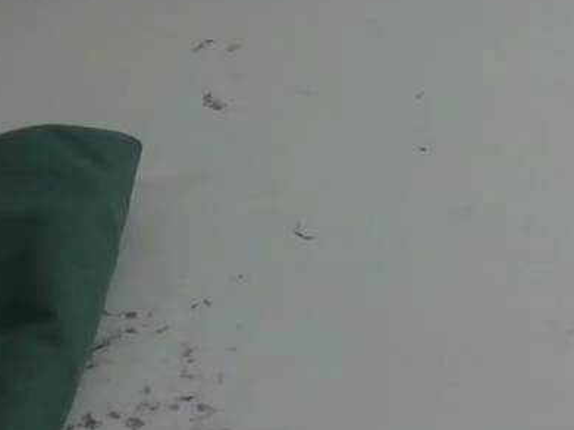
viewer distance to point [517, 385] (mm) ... 380
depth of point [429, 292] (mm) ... 433
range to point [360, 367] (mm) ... 404
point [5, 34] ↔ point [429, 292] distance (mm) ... 361
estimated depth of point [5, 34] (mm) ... 721
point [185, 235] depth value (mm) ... 498
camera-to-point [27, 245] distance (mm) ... 430
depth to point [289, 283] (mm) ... 455
